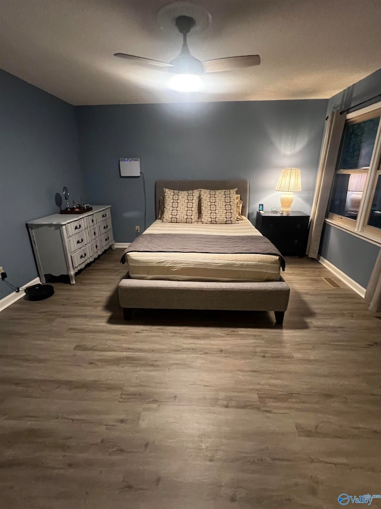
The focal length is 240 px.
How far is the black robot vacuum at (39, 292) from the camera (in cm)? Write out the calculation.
Edges: (24, 294), (54, 289)
Actual size ≈ 33.4 cm
Apparent size = √((54 - 24)² + (294 - 289)²) = 30 px
Depth = focal length · actual size / apparent size = 240 · 33.4 / 30 = 267.2 cm
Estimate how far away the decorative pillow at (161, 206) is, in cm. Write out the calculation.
Edges: (161, 197), (160, 219)
Actual size ≈ 38.0 cm
Apparent size = √((161 - 160)² + (219 - 197)²) = 22 px
Depth = focal length · actual size / apparent size = 240 · 38.0 / 22 = 414.5 cm
